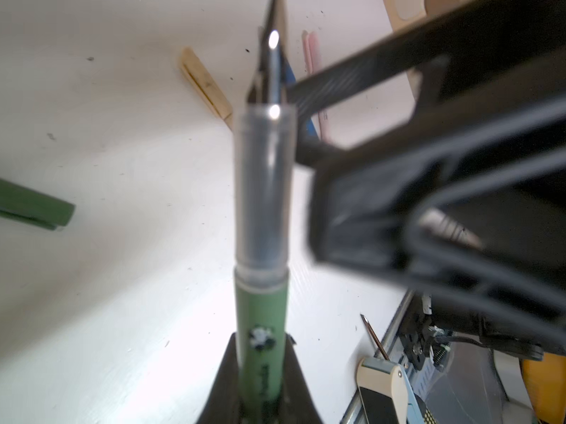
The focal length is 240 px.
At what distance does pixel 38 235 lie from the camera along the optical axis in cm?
12.0

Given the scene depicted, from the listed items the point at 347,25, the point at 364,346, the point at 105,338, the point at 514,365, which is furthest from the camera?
the point at 514,365

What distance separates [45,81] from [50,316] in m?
0.13

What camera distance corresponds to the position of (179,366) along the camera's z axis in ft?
0.53

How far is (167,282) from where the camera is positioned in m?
0.16

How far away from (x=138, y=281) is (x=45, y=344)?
0.05 m

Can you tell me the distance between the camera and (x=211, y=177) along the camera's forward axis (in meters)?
0.20

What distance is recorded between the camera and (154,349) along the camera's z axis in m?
0.15

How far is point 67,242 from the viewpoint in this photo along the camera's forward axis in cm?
12.8

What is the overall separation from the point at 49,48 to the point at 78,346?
171 mm

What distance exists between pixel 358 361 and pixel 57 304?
0.983 feet

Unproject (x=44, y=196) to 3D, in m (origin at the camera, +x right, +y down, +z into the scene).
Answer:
(-0.133, -0.008, 0.119)

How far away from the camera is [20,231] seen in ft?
0.38

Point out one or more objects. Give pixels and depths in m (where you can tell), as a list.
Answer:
- tan cap [206,87]: 0.193 m
- green pen [261,293]

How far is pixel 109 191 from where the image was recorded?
14.5 centimetres

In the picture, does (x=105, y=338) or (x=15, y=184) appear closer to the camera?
(x=15, y=184)

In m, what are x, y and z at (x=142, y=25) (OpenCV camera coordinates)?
(-0.109, -0.135, 0.172)

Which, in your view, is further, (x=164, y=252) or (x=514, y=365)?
(x=514, y=365)
